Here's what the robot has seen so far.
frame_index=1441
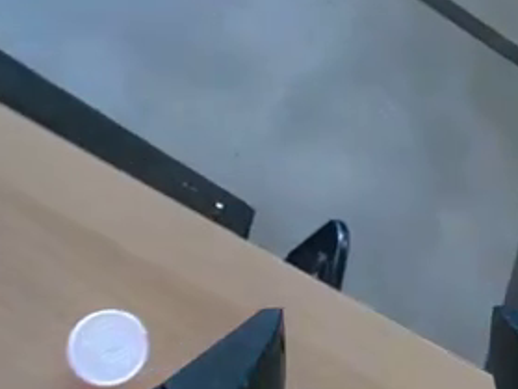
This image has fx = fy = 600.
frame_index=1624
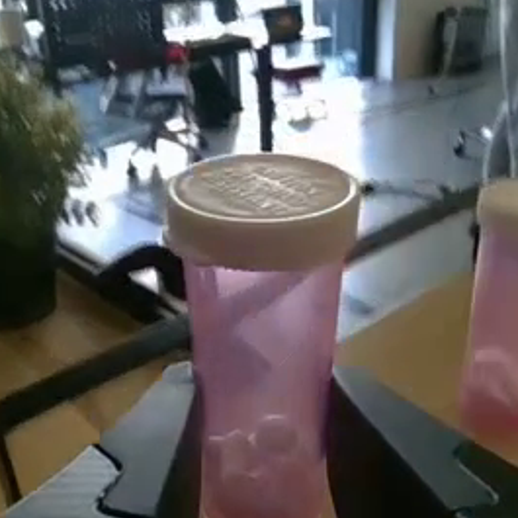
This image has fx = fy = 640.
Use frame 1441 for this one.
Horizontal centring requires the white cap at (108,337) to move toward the right.
